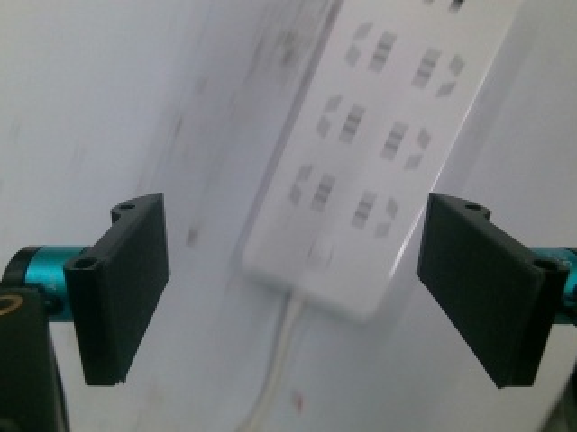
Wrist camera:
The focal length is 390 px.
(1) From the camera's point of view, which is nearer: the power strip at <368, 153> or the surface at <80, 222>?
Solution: power strip at <368, 153>
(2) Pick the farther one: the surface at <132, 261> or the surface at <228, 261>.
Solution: surface at <228, 261>
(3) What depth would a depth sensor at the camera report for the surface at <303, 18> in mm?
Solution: 245
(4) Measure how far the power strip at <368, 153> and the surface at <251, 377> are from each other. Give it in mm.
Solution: 171
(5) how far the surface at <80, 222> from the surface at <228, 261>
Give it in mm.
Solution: 113
